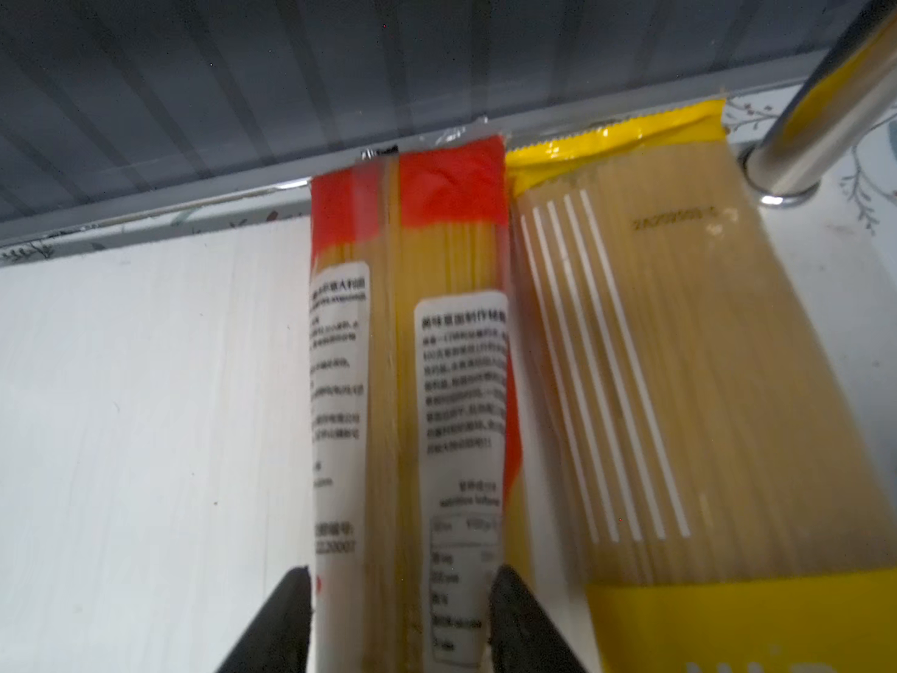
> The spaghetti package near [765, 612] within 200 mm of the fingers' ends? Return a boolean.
true
